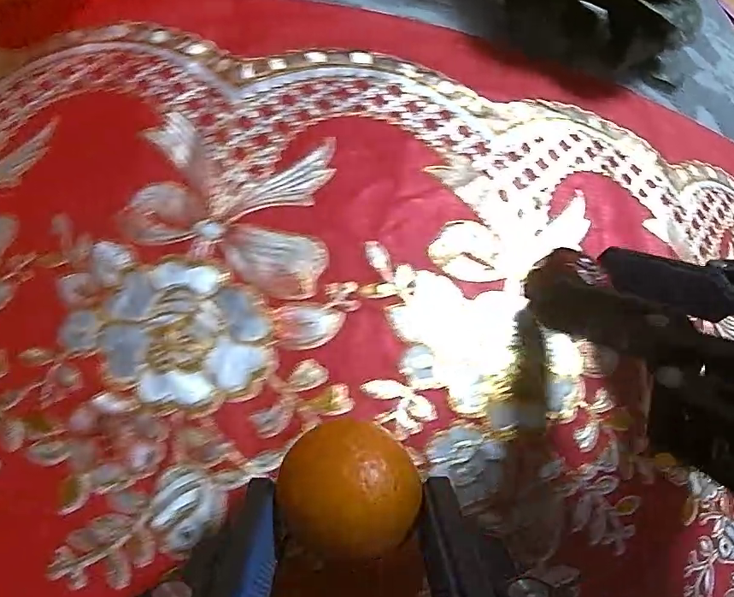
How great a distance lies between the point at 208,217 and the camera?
0.546 ft

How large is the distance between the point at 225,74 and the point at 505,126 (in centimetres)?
12.0

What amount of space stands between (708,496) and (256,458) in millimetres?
179

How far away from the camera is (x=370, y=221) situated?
180 mm

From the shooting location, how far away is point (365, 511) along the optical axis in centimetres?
10.0

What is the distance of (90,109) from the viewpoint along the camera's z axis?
17.3 cm

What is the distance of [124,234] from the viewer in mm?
157

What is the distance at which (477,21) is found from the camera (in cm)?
25.4

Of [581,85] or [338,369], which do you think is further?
[581,85]

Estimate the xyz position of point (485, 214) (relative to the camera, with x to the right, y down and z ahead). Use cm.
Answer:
(4.5, -3.2, 19.4)

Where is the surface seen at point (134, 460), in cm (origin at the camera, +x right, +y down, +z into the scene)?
(-6.5, 4.4, 13.2)

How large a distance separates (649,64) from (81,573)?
1.274 feet

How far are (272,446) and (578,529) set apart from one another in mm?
105

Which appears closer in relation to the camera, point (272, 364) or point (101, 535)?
point (101, 535)

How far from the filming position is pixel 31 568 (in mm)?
111

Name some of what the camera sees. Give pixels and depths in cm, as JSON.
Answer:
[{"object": "red embroidered cloth", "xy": [56, 191], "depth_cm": 15.7}, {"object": "date", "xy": [559, 280], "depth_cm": 16.8}]

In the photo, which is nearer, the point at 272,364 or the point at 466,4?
the point at 272,364

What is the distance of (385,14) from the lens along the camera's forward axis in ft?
0.761
